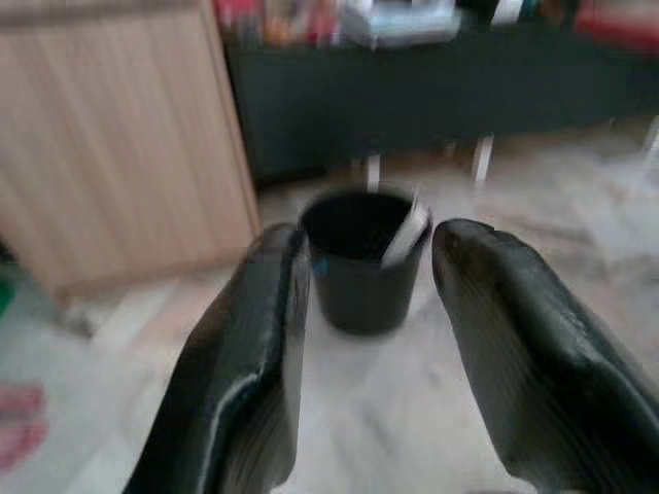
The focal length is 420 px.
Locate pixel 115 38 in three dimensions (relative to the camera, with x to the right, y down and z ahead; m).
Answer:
(-0.389, -0.372, 0.759)

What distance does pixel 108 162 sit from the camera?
2.916ft

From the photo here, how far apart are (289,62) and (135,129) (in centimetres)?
38.5

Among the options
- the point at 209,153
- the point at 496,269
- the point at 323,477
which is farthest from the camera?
the point at 209,153

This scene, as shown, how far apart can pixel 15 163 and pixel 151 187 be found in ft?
0.86

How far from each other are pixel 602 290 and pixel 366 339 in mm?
617

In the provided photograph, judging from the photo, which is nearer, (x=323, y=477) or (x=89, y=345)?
(x=323, y=477)

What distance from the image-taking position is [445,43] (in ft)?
3.37

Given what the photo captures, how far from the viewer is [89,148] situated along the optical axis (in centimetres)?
86.7

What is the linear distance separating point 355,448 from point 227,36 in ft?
3.09

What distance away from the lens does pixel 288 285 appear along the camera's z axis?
68 millimetres

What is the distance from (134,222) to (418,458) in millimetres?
801

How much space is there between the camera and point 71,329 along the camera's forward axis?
103.9 cm

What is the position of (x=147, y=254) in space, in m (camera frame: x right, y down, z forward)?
(-0.455, 0.032, 1.047)

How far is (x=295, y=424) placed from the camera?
70mm

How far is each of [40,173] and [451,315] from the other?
1022mm

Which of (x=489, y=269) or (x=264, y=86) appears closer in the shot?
(x=489, y=269)

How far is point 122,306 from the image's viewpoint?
3.581 feet

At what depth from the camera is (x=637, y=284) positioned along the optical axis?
3.453 ft

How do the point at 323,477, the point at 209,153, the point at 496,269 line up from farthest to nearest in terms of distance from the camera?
the point at 209,153
the point at 323,477
the point at 496,269

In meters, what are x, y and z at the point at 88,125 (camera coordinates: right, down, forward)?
(-0.487, -0.237, 0.840)

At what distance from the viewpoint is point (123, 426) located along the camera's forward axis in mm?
851

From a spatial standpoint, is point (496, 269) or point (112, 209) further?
point (112, 209)
